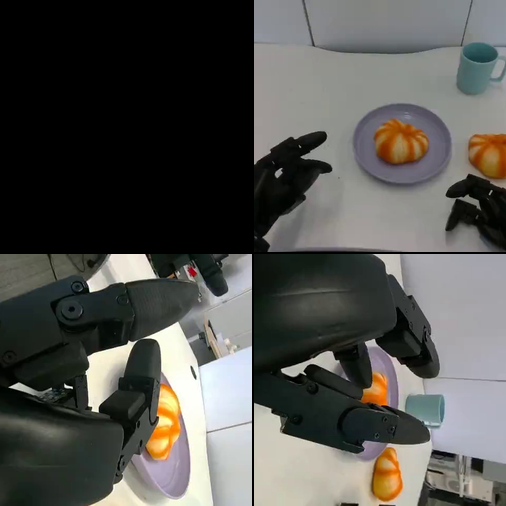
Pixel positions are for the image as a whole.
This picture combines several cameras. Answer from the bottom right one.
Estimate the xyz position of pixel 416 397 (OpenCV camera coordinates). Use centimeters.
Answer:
(10.0, 4.9, 56.8)

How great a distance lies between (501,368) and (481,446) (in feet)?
1.145

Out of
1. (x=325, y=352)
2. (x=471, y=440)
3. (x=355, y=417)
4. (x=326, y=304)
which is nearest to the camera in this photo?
(x=326, y=304)

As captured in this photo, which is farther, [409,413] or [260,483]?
[409,413]

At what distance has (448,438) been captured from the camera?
0.805 m

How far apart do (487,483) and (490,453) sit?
6.192 feet

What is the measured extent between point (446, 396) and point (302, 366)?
0.538 metres

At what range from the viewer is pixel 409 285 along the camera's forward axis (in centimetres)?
54.6

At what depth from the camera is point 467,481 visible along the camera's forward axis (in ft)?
5.053

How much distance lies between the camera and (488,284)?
445mm

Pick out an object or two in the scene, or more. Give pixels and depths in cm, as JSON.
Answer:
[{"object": "plate", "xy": [390, 372], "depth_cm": 43.1}, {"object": "mug", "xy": [425, 408], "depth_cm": 53.8}, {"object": "loose roll", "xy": [386, 477], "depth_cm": 41.0}]

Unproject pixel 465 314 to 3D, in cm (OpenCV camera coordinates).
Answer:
(21.7, -16.9, 50.8)

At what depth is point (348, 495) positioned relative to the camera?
351mm

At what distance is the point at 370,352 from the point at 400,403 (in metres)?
0.204

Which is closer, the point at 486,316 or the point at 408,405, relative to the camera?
the point at 486,316

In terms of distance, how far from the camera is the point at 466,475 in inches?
59.13

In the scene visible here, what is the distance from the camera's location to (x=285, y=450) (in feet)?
0.805

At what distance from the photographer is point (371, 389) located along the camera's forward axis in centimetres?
33.1
